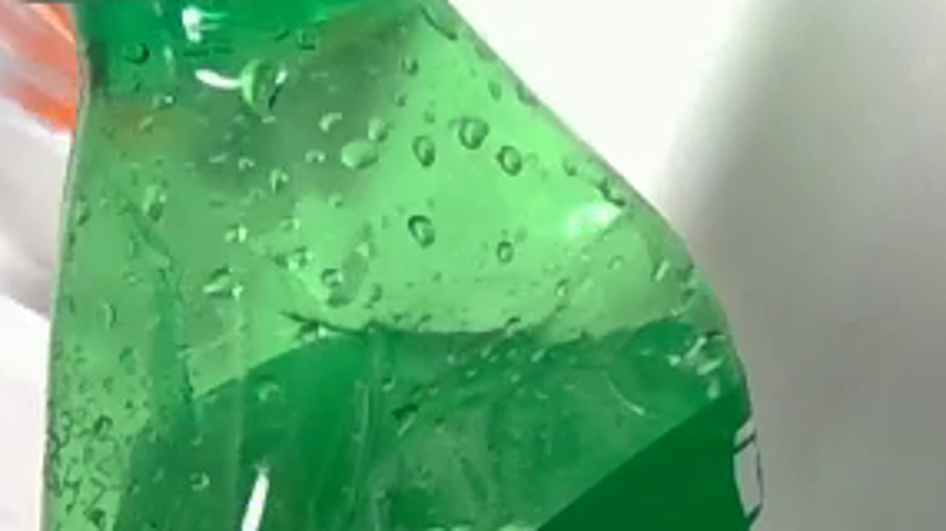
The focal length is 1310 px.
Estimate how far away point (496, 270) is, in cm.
9.8
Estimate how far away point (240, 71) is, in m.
0.09
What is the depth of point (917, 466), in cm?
26.9
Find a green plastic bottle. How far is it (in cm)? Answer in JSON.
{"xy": [399, 496], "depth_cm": 9.4}
